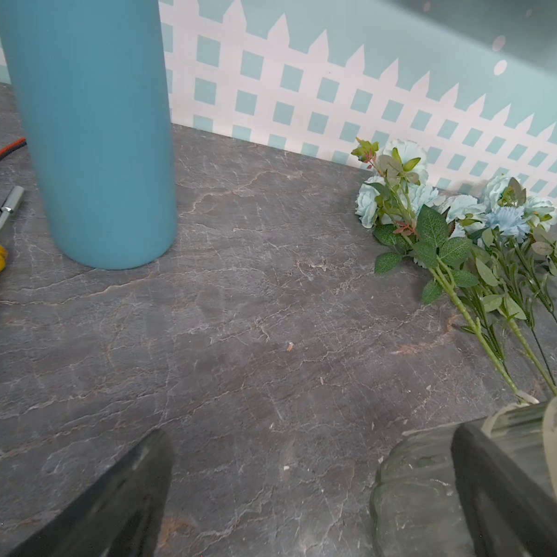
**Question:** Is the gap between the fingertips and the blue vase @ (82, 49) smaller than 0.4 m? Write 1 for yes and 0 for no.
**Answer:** 1

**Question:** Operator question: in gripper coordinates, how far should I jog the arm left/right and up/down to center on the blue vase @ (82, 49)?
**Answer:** left: 0.119 m / up: 0.111 m

